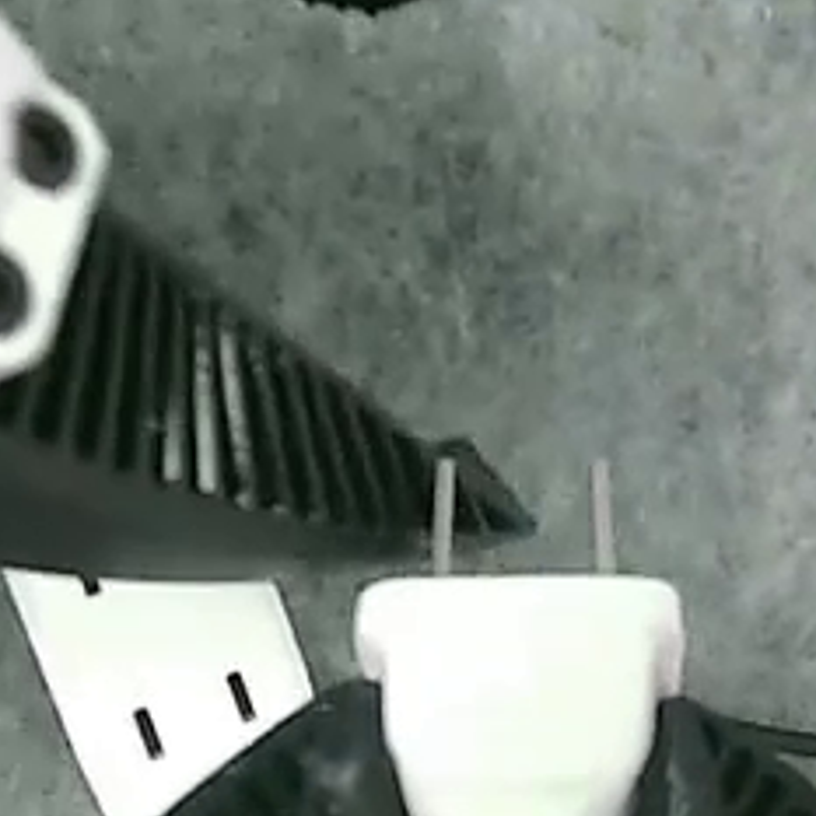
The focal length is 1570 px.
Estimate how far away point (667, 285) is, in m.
0.236
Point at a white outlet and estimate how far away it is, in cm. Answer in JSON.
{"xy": [162, 670], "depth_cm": 19.4}
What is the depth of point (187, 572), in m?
0.117
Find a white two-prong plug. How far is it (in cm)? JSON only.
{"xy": [523, 684], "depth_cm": 11.4}
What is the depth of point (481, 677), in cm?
11.4
